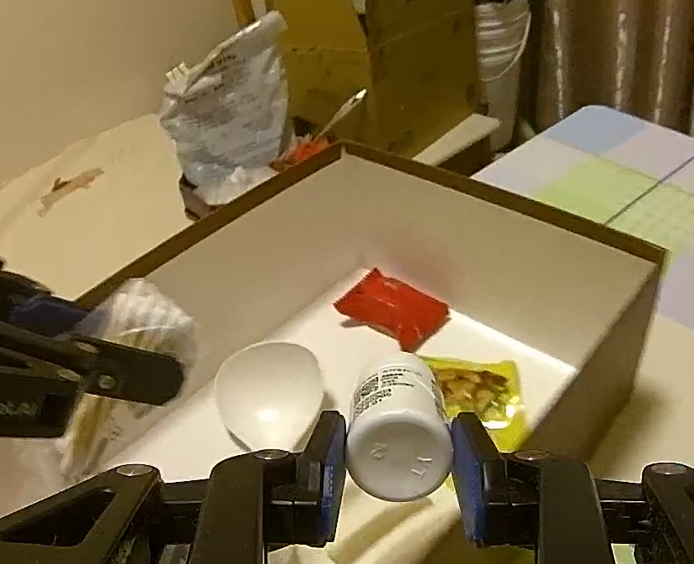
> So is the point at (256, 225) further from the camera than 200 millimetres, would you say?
Yes.
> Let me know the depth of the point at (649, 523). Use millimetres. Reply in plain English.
77 millimetres from the camera.
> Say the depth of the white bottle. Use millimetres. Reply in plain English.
About 113 millimetres.
